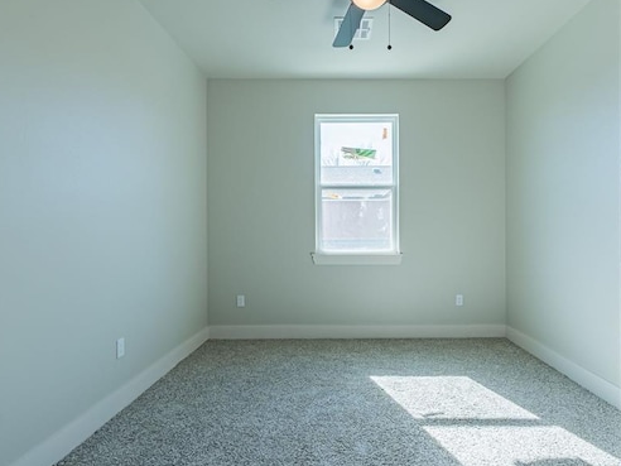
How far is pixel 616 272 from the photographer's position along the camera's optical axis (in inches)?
100

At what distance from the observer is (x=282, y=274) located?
4339 mm

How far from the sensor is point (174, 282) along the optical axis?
138 inches

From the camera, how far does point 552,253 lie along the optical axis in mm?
3326

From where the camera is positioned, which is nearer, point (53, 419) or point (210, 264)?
point (53, 419)

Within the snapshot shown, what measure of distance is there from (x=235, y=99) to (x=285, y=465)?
3.41 meters

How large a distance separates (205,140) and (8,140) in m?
2.59

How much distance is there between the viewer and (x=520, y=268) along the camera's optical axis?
3915mm

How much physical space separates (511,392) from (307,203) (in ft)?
7.98

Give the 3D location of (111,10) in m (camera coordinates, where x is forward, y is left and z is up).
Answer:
(2.57, 1.14, 1.27)

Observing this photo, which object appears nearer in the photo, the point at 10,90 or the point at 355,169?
the point at 10,90

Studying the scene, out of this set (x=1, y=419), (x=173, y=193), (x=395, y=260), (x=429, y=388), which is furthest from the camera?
(x=395, y=260)

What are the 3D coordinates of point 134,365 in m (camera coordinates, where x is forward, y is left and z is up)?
(2.83, 1.11, -0.84)

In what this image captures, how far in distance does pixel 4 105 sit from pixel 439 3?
8.30ft

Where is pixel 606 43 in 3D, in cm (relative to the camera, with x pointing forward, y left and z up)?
(261, -182, 117)

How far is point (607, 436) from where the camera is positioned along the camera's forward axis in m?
2.14

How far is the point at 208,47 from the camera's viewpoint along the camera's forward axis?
3603 mm

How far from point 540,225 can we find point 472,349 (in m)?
1.22

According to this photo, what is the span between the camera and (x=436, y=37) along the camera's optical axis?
3.35m

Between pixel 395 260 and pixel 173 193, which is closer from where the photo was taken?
pixel 173 193

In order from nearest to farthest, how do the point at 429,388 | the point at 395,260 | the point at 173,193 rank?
1. the point at 429,388
2. the point at 173,193
3. the point at 395,260

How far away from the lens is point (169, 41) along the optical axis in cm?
338

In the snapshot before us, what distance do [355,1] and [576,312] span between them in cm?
252
